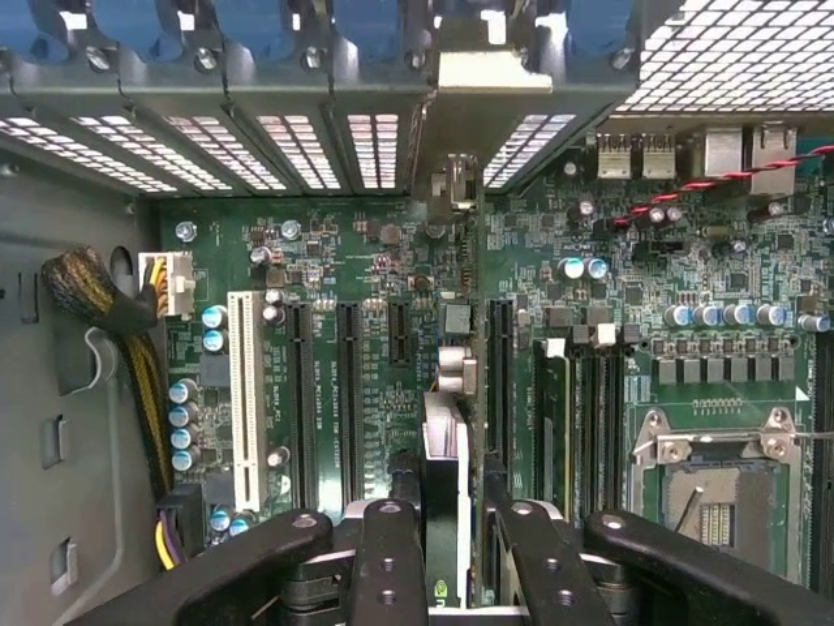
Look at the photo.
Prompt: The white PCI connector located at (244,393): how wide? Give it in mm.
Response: 13 millimetres.

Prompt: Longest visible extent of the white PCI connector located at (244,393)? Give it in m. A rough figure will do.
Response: 0.08 metres.

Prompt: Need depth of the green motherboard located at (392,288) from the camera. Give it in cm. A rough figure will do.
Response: 21 centimetres.

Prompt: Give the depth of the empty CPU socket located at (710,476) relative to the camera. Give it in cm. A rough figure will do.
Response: 22 centimetres.

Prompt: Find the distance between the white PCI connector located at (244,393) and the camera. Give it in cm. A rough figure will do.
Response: 20 centimetres.

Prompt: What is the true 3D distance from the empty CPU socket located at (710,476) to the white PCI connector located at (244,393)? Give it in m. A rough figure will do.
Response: 0.20 metres.

